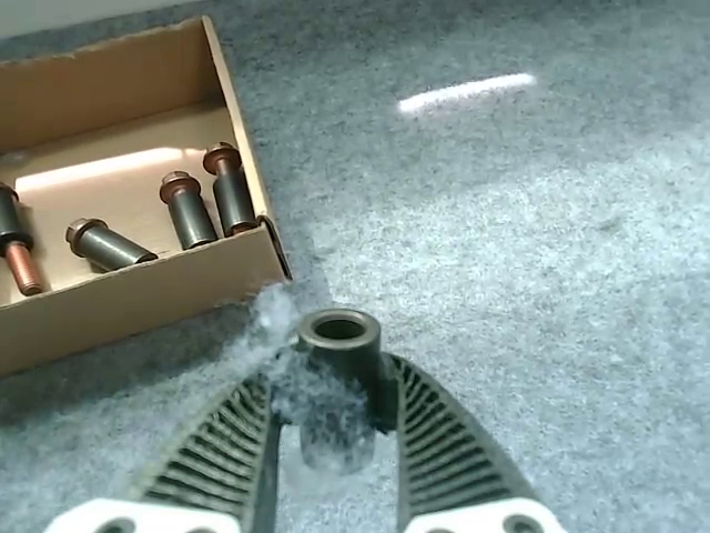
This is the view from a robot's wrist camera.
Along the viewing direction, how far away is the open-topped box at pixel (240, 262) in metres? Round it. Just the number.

0.21

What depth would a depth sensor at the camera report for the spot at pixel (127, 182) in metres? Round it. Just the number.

0.28

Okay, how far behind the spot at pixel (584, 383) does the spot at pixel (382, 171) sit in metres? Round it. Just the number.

0.07

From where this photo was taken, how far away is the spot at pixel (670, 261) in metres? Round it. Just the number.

0.24

